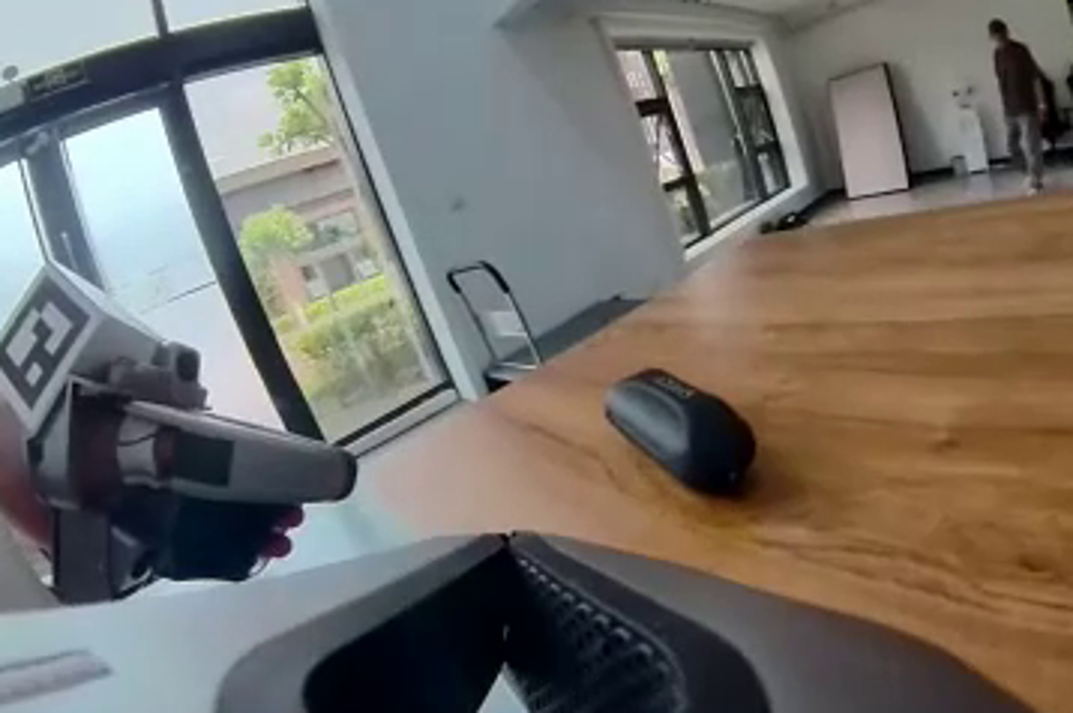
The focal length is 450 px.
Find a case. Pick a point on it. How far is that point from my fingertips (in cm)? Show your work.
Where the fingertips would meet: pixel (479, 529), depth: about 10.7 cm
Case: pixel (684, 432), depth: about 30.1 cm
Forward = object depth - fingertip depth = 30.1 - 10.7 = 19.4 cm
Right of the fingertips: about 13.1 cm
Down from the fingertips: about 2.9 cm
Total distance = sqrt(forward^2 + right^2 + down^2) = sqrt(19.4^2 + 13.1^2 + 2.9^2) = 23.6 cm
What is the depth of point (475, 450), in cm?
48.1
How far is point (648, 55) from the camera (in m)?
3.559
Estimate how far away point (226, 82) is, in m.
2.173
